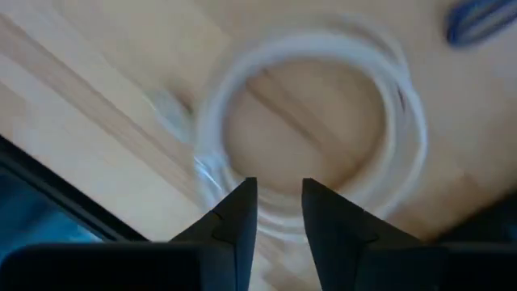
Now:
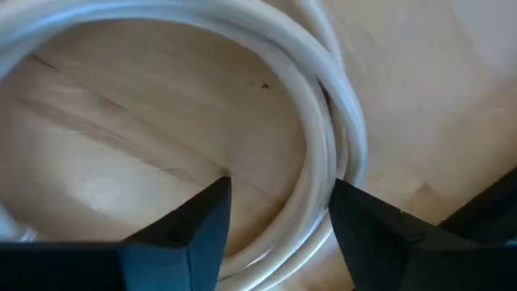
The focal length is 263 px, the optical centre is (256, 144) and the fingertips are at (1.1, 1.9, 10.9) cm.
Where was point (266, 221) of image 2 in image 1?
[346, 177]
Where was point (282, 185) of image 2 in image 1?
[364, 151]
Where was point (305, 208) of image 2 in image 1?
[373, 176]
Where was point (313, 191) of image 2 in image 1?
[381, 165]
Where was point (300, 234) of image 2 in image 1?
[366, 191]
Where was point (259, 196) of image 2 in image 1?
[348, 156]
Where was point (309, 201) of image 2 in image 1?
[377, 172]
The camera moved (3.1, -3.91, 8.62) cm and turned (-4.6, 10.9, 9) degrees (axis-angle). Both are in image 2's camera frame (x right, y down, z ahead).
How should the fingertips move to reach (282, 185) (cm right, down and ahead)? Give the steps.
Same point in image 1: (364, 151)
Lens distortion: small
Corrected for the turn = (364, 151) rotated by (4.6, -10.9, -9) degrees = (308, 118)
Shift in y = 118 − 185 = -67 px
Pixels from centre = 118 − 144 = -26 px
Depth = (focal length × move down − pixels from centre × move ahead) ÷ shift = (263 × (-3.91) − (-26) × 8.62) ÷ (-67) = (-1028.33 − (-224.12)) ÷ (-67) = -804.21 ÷ (-67) = 12.0 cm
Right of the camera = (x − centre x) × depth ÷ focal length = (282 − 256) × 12.0 ÷ 263 = 1.2 cm
Down from the camera = (y − centre y) × depth ÷ focal length = (185 − 144) × 12.0 ÷ 263 = 1.9 cm
Offset = (right, down, depth) − fingertips = (1.2, 1.9, 12.0) − (1.1, 1.9, 10.9) = (0.1, 0.0, 1.1) cm
Between the fingers? maybe
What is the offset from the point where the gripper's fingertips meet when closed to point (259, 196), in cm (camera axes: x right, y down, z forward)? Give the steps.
Same point in image 1: (348, 156)
Lens distortion: small
Corrected for the turn = (348, 156) rotated by (4.6, -10.9, -9) degrees = (294, 125)
Shift in y = 125 − 196 = -71 px
Pixels from centre = 125 − 144 = -19 px
Depth = (focal length × move down − pixels from centre × move ahead) ÷ shift = (263 × (-3.91) − (-19) × 8.62) ÷ (-71) = (-1028.33 − (-163.78)) ÷ (-71) = -864.55 ÷ (-71) = 12.2 cm
Right of the camera = (x − centre x) × depth ÷ focal length = (259 − 256) × 12.2 ÷ 263 = 0.1 cm
Down from the camera = (y − centre y) × depth ÷ focal length = (196 − 144) × 12.2 ÷ 263 = 2.4 cm
Offset = (right, down, depth) − fingertips = (0.1, 2.4, 12.2) − (1.1, 1.9, 10.9) = (-1.0, 0.5, 1.3) cm
Between the fingers? maybe
